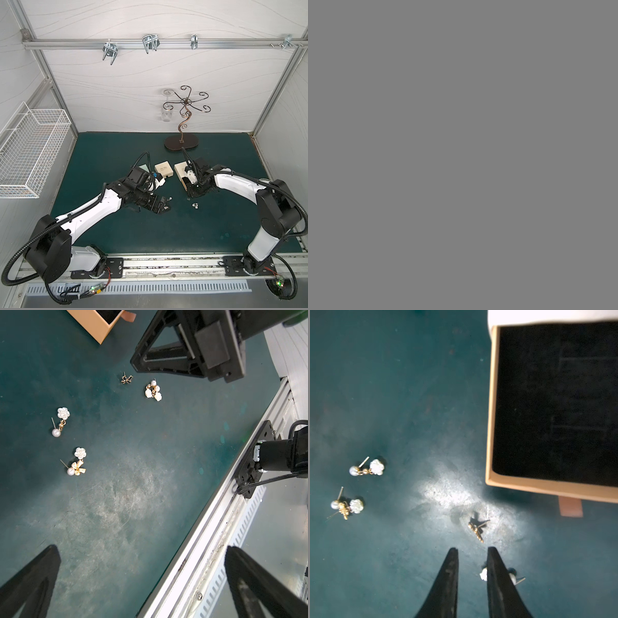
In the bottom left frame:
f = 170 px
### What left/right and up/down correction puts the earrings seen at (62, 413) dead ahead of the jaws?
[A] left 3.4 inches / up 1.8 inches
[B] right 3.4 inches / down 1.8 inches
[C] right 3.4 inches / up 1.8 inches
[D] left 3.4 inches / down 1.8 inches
[A] left 3.4 inches / up 1.8 inches

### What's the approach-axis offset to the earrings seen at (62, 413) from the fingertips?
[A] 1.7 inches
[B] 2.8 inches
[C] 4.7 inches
[C] 4.7 inches

